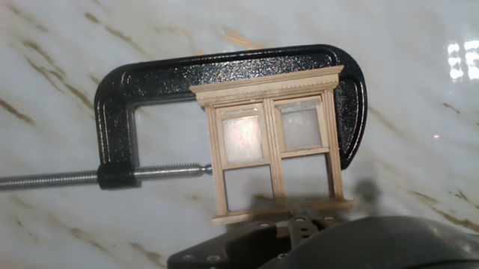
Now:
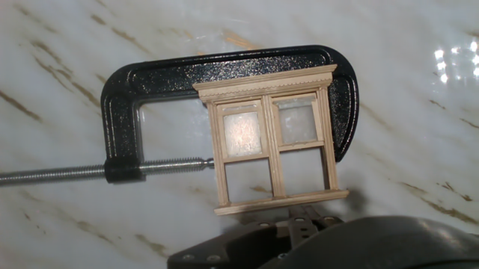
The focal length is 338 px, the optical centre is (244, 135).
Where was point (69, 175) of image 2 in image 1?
[62, 181]
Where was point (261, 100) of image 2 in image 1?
[262, 103]
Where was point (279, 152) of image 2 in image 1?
[281, 159]
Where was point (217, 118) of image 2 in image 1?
[216, 122]
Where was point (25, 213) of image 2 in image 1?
[18, 219]
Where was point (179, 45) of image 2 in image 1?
[176, 44]
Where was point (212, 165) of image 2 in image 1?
[211, 172]
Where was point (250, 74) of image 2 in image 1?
[251, 75]
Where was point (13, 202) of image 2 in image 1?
[5, 208]
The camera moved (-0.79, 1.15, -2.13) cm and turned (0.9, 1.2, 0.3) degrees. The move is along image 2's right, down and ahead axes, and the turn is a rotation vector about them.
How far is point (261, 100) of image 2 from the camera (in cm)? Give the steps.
Same point in image 1: (262, 103)
Lens distortion: small
Corrected for the turn = (262, 103) rotated by (-0.9, -1.2, -0.3) degrees = (255, 108)
Shift in y = 108 − 100 = 8 px, too small to triangulate
Depth ≈ 38.4 cm
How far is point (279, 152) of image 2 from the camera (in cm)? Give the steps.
Same point in image 1: (281, 159)
Lens distortion: small
Corrected for the turn = (281, 159) rotated by (-0.9, -1.2, -0.3) degrees = (274, 164)
Shift in y = 164 − 152 = 12 px
Pixels from centre = 164 − 135 = 29 px
Depth = (focal length × move down − pixels from centre × move ahead) ÷ shift = (338 × 1.15 − 29 × (-2.13)) ÷ 12 = (388.7 − (-61.77)) ÷ 12 = 450.47 ÷ 12 = 37.5 cm
